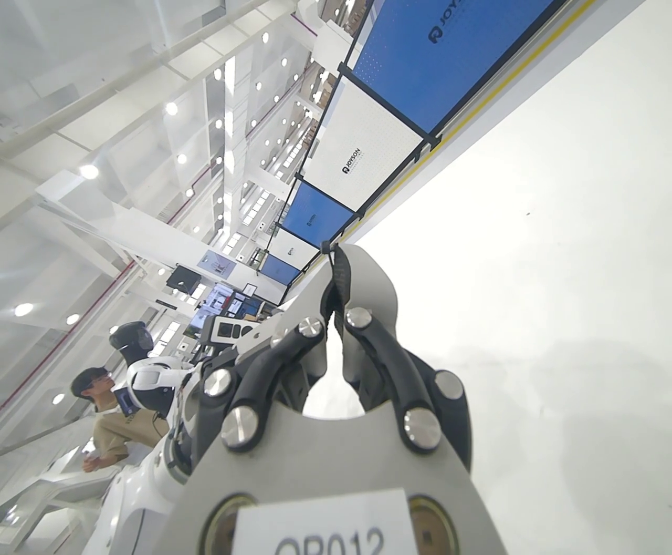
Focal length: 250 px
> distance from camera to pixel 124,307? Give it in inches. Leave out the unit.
237.3
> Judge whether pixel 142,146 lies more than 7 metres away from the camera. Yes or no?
No.
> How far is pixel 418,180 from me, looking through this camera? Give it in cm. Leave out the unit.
200.1
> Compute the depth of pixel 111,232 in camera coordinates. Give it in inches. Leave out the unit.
169.6
